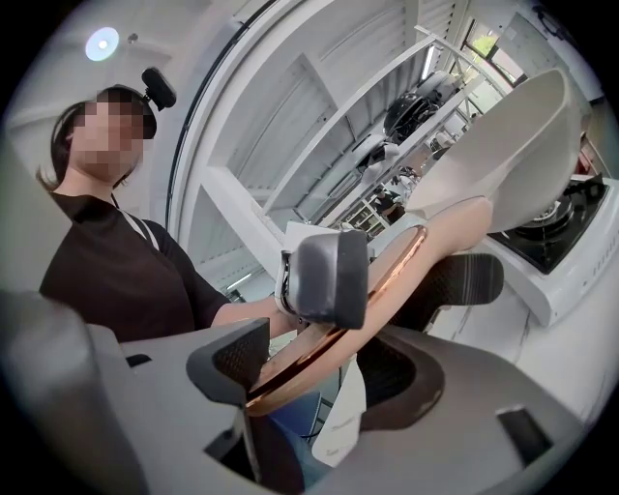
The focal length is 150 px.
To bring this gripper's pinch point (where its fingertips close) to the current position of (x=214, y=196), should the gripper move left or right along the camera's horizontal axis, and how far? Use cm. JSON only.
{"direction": "left", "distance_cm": 90.5}

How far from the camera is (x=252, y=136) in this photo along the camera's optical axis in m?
1.488

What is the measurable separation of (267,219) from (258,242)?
0.635 ft

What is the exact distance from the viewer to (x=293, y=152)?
7.513 ft

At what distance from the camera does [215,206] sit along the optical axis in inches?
69.43

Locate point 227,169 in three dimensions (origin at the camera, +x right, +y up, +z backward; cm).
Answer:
(-87.6, 83.2, -131.0)

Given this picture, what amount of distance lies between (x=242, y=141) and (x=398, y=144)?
1.679 meters

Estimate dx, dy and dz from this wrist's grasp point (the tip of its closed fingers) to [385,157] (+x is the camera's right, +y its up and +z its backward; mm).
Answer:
(402, 539, -546)

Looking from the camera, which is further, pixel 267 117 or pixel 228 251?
pixel 228 251

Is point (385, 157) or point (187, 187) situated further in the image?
point (187, 187)

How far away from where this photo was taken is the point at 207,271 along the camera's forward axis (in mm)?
2980

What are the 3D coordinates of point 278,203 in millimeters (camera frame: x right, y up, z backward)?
(-276, 379, -1182)

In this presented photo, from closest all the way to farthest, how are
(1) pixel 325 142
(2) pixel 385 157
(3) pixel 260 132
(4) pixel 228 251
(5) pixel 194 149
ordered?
(2) pixel 385 157
(1) pixel 325 142
(5) pixel 194 149
(3) pixel 260 132
(4) pixel 228 251

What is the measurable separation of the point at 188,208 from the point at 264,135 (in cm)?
134.5

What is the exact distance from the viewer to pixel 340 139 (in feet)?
3.238

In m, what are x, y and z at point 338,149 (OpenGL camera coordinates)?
(0.246, 0.871, -1.126)

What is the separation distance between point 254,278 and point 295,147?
4093mm

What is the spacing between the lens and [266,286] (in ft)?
15.267

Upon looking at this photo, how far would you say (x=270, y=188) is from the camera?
2.754 meters

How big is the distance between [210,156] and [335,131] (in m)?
1.136

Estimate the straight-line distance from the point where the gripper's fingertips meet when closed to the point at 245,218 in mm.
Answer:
1167

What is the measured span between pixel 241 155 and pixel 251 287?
13.864ft

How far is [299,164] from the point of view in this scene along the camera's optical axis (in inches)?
35.27

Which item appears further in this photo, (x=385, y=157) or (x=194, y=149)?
(x=194, y=149)

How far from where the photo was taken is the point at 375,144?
703 millimetres

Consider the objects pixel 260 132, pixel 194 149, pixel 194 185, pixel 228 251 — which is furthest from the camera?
pixel 228 251
